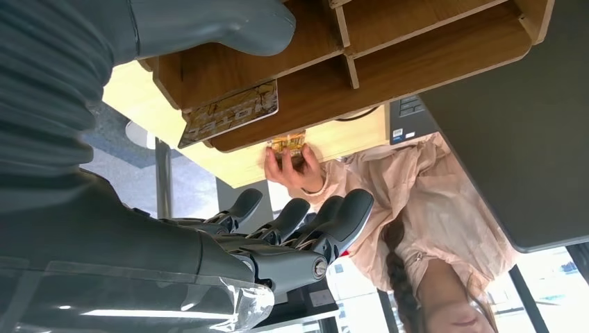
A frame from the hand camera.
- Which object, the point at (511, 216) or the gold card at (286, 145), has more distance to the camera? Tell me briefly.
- The gold card at (286, 145) sits farther back.
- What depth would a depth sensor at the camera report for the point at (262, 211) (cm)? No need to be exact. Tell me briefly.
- Depth: 117 centimeters.
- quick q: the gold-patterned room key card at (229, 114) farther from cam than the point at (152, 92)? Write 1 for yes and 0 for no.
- 0
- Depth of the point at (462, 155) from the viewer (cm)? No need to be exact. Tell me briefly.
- Looks like 21 centimeters.
